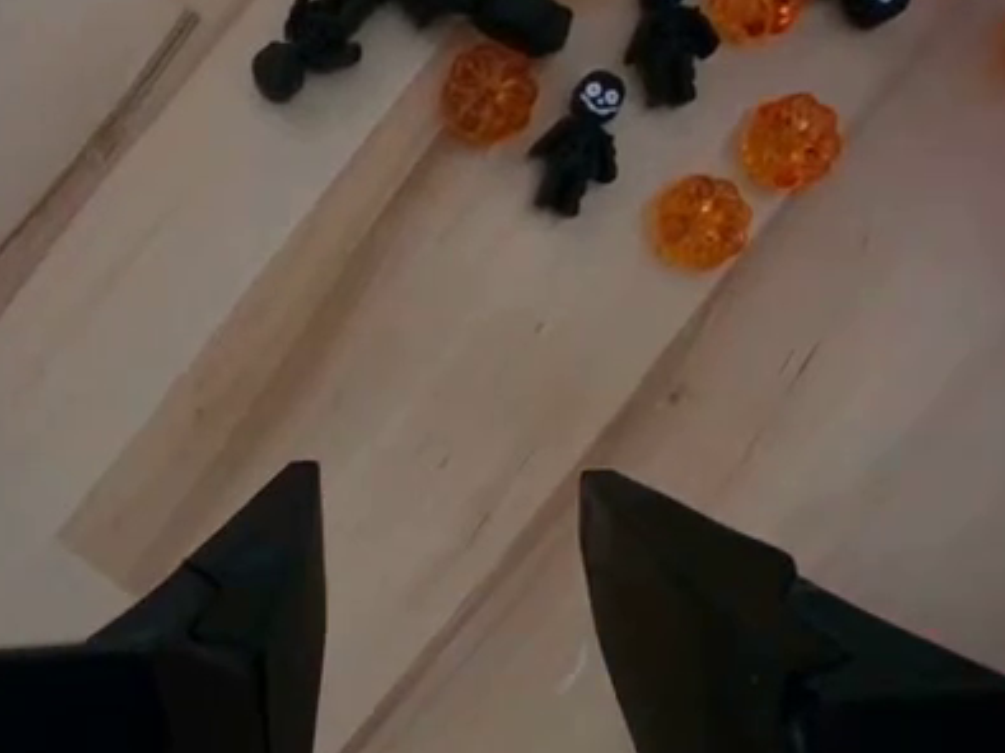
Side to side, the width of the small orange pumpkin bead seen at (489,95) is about 0.9 inches.
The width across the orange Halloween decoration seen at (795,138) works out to 0.9 inches.
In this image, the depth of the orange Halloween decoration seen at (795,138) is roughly 8.1 inches.
